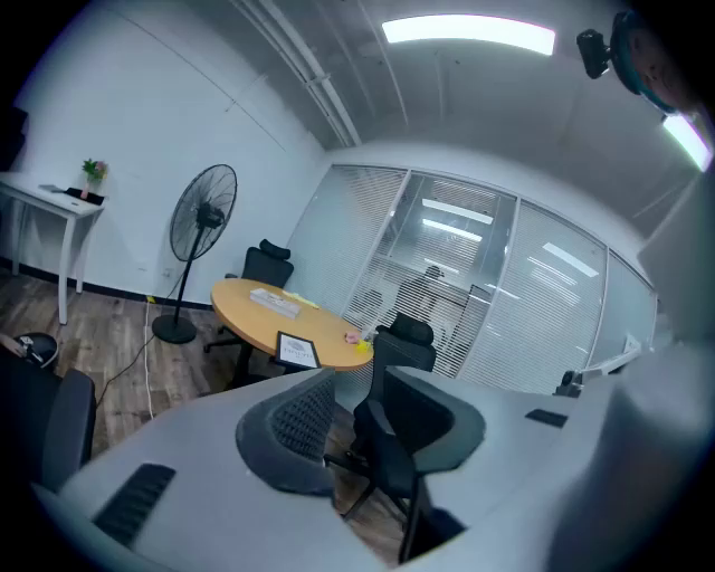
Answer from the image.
Q1. Depth-wise, which is further back, pixel (x=317, y=182) or pixel (x=379, y=321)?
A1. pixel (x=317, y=182)

Q2. Give me the direct distance from pixel (x=317, y=182) to pixel (x=379, y=321). Round it.
A2. 77 inches

Q3. From this vantage point, how far off is pixel (x=278, y=304)? Round it.
A3. 33 inches

Q4. Tell me the distance from the viewpoint to pixel (x=480, y=278). Round it.
A4. 46 inches

